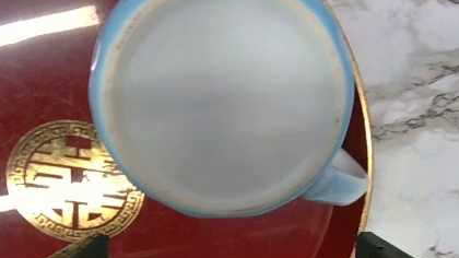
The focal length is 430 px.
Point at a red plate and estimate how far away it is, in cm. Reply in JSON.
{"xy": [6, 175], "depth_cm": 22.1}
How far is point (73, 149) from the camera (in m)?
0.219
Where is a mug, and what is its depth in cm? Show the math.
Position in the image: (221, 77)
Edges: (90, 101), (353, 70)
Apparent span = √((353 - 90)² + (101 - 70)²) = 265 px
Physical span ≈ 7.8 cm
Depth = focal length · physical span / apparent span = 430 · 7.8 / 265 = 12.7 cm
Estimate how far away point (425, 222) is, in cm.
25.7
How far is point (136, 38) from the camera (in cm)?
11.7
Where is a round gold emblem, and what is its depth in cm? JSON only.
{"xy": [66, 184], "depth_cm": 22.6}
